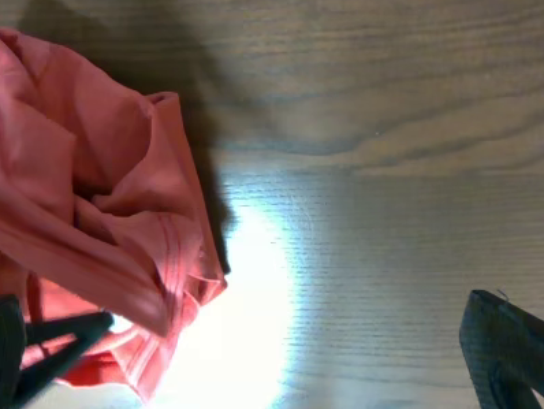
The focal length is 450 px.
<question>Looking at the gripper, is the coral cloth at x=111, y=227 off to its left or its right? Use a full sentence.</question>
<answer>For alignment with the coral cloth at x=111, y=227, the direction of travel is left.</answer>
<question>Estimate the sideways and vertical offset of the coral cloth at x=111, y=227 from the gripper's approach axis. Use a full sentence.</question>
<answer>To line the gripper up with the coral cloth at x=111, y=227 in its own frame, it should move 0.070 m left and 0.059 m down.</answer>
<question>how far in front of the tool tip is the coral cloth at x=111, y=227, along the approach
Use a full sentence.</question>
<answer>Only counting the approach direction, the coral cloth at x=111, y=227 is forward of the fingertip plane by 0.132 m.</answer>
